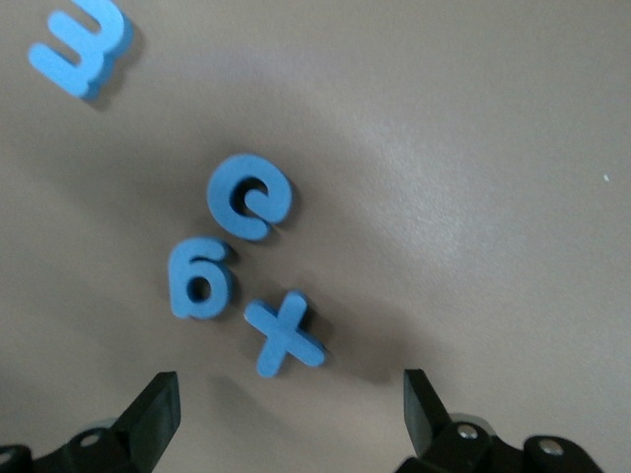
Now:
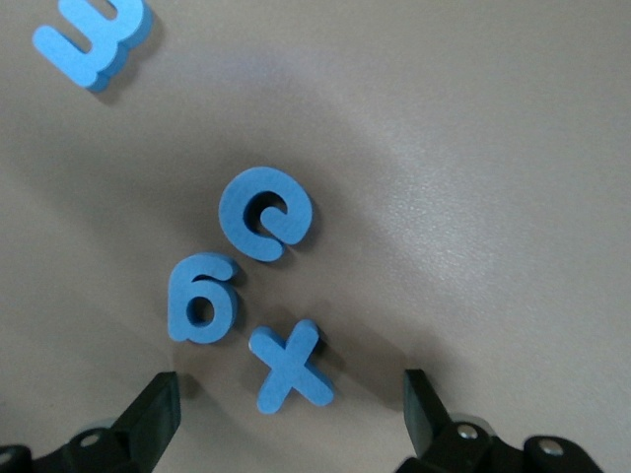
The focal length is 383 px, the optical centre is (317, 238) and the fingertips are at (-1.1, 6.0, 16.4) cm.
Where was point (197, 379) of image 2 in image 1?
[201, 351]
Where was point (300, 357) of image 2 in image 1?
[291, 323]
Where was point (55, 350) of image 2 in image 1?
[71, 335]
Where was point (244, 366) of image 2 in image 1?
[242, 336]
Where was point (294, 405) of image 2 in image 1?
[290, 368]
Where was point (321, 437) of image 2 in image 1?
[318, 397]
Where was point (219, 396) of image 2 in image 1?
[222, 365]
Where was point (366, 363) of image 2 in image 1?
[354, 328]
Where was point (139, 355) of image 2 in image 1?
[147, 333]
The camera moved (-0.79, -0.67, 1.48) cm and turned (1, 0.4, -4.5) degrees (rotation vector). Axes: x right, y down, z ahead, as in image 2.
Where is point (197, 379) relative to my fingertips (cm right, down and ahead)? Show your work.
Same point in image 1: (201, 351)
Lens distortion: small
With the camera's turn undone = (201, 351) rotated by (-1, -0.4, 4.5) degrees = (189, 349)
Shift in y = 349 - 379 = -30 px
Pixels from centre = 349 - 238 = 111 px
Depth = (focal length × move down - pixels from centre × move ahead) / shift = (383 × (-0.67) - 111 × 1.48) / (-30) = (-256.61 - 164.28) / (-30) = -420.89 / (-30) = 14.0 cm
Right of the camera = (x - centre x) × depth / focal length = (197 - 317) × 14.0 / 383 = -4.4 cm
Down from the camera = (y - centre y) × depth / focal length = (379 - 238) × 14.0 / 383 = 5.2 cm
Offset = (right, down, depth) - fingertips = (-4.4, 5.2, 14.0) - (-1.1, 6.0, 16.4) = (-3.3, -0.8, -2.4) cm
Would closing now pinch that exact spot? maybe
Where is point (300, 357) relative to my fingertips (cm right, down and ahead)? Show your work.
Same point in image 1: (291, 323)
Lens distortion: small
With the camera's turn undone = (291, 323) rotated by (-1, -0.4, 4.5) degrees = (281, 328)
Shift in y = 328 - 357 = -29 px
Pixels from centre = 328 - 238 = 90 px
Depth = (focal length × move down - pixels from centre × move ahead) / shift = (383 × (-0.67) - 90 × 1.48) / (-29) = (-256.61 - 133.2) / (-29) = -389.81 / (-29) = 13.4 cm
Right of the camera = (x - centre x) × depth / focal length = (300 - 317) × 13.4 / 383 = -0.6 cm
Down from the camera = (y - centre y) × depth / focal length = (357 - 238) × 13.4 / 383 = 4.2 cm
Offset = (right, down, depth) - fingertips = (-0.6, 4.2, 13.4) - (-1.1, 6.0, 16.4) = (0.5, -1.8, -3.0) cm
Would closing now pinch that exact spot? no
